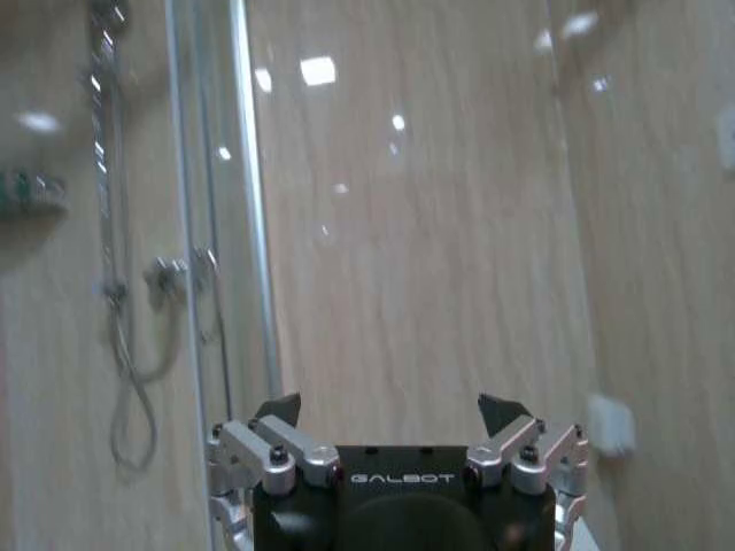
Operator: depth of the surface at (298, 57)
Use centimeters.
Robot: 130.8 centimeters
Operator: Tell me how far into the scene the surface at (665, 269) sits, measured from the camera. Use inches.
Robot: 37.6 inches
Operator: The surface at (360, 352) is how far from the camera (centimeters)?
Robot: 125.4 centimeters
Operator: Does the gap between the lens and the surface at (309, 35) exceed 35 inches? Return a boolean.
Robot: true
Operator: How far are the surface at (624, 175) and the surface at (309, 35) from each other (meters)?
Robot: 1.064 meters
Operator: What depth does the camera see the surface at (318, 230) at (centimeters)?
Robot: 127.8 centimeters
